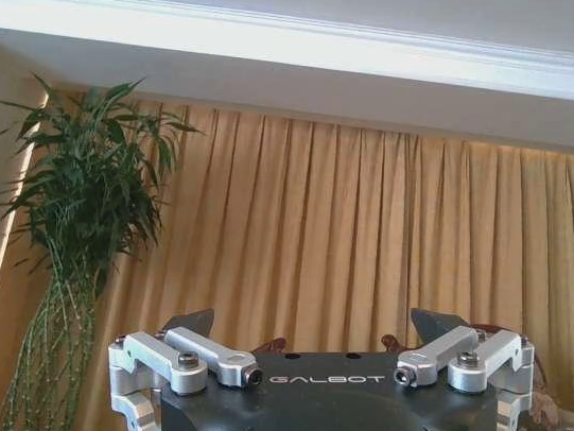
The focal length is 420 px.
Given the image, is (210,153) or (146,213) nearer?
(146,213)

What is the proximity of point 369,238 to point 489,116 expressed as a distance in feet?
3.346

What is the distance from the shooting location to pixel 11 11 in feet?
7.079

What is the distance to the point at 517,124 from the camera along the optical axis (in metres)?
2.486

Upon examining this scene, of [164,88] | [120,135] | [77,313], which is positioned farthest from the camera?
[164,88]

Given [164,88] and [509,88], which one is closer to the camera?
[509,88]

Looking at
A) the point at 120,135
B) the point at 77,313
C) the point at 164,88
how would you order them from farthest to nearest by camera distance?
the point at 164,88 > the point at 120,135 > the point at 77,313

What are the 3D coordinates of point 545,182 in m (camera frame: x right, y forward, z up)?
(1.831, 2.915, 0.236)

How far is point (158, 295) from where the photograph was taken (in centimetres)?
262.6

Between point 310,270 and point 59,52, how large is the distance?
1907 millimetres

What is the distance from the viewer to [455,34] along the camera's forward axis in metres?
2.115

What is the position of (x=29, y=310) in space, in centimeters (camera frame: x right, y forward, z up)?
(-156.8, 253.9, -57.9)

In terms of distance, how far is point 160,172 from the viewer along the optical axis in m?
2.442

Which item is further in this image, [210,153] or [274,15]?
[210,153]

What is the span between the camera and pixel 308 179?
2851 millimetres

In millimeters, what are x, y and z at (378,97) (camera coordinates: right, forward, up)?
(519, 2374, 673)

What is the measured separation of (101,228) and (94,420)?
1274 mm

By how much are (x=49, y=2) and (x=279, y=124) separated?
1471 millimetres

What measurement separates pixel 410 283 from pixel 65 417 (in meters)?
2.046

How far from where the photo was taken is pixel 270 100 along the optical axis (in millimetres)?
2571

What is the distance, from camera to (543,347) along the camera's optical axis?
2.585 metres

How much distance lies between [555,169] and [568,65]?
100.4 centimetres

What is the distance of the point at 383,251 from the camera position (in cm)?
270.9
